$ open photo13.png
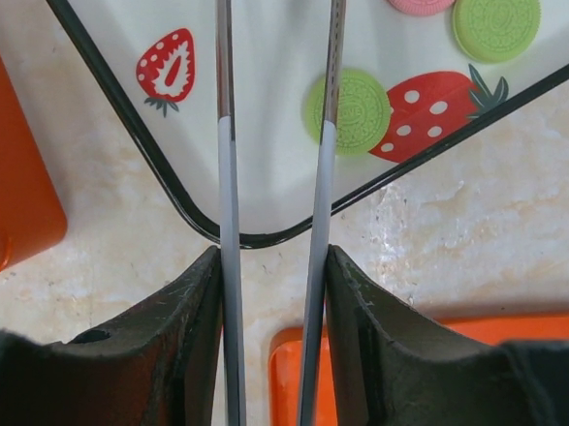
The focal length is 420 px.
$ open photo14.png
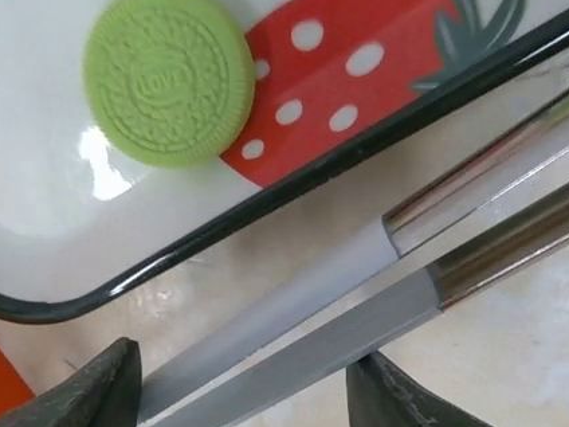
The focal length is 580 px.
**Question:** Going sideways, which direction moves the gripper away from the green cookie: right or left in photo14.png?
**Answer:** right

